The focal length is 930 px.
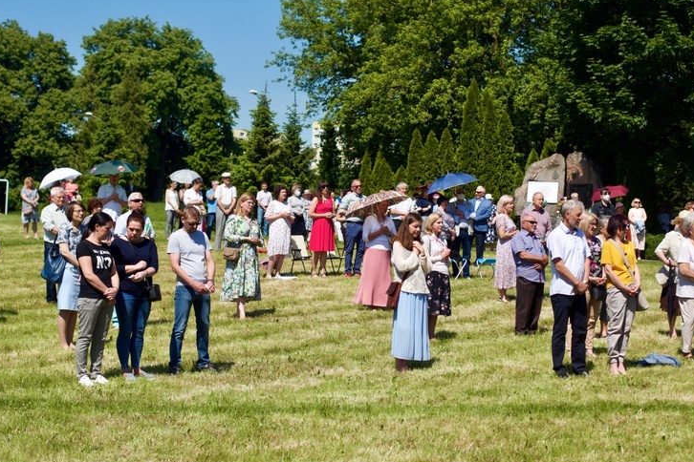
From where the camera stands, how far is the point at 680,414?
899 centimetres

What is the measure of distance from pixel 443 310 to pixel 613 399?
3940mm

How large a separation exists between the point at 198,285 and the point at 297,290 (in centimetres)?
784

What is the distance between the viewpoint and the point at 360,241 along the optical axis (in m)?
21.1

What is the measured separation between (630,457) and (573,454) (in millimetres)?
453

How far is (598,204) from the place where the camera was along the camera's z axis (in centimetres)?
2452

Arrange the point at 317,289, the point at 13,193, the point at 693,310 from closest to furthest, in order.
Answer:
1. the point at 693,310
2. the point at 317,289
3. the point at 13,193

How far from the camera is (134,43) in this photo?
248ft

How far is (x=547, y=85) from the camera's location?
4011cm

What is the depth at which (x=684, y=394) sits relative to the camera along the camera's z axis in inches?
391

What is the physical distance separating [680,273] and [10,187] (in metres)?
62.1

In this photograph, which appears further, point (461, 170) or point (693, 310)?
point (461, 170)

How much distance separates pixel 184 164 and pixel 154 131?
12.6 feet

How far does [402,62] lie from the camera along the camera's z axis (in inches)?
1824

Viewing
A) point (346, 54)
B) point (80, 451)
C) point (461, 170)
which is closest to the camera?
point (80, 451)

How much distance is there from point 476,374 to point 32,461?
543cm

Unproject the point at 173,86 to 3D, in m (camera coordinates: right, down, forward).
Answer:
(-13.32, -11.12, 71.66)

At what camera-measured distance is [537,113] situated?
4252cm

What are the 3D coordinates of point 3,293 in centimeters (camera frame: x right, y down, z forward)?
(-661, 120, 1793)

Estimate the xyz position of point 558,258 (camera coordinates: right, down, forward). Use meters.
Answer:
(2.39, 0.31, 10.54)

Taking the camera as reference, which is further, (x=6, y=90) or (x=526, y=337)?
(x=6, y=90)

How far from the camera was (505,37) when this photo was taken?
44.5 metres

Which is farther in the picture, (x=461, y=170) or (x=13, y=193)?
(x=13, y=193)
